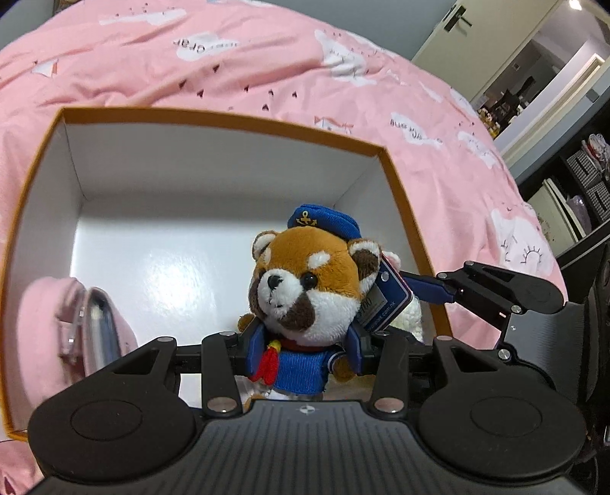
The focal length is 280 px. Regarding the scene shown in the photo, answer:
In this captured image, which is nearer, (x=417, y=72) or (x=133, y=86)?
(x=133, y=86)

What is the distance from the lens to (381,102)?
0.617 m

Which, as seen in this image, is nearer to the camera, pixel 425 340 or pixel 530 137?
pixel 425 340

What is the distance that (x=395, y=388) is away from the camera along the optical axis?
67mm

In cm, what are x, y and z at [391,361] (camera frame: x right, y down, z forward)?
(2.8, 3.5, 8.6)

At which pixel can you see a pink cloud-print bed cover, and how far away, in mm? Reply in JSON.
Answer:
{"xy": [267, 64], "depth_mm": 412}

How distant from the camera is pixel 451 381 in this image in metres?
0.065

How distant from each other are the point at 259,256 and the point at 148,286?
0.141 m

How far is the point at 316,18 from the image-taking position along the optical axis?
1400 millimetres

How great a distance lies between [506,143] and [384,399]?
3564mm

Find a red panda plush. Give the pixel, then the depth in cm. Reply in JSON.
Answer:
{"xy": [309, 281], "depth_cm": 12.6}

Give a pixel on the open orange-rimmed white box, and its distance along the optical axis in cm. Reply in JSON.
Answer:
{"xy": [228, 122], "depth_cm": 19.9}

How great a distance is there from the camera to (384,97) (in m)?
0.646

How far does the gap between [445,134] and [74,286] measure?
0.868 metres

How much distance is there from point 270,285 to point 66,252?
0.202 meters

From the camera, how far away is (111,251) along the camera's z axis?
0.219 meters

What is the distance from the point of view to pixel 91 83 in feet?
0.715

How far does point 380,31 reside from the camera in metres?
1.486

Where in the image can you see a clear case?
(80, 323)

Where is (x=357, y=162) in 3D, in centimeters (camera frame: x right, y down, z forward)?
(5.2, -9.4, 27.9)

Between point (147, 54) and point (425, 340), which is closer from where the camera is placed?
point (425, 340)
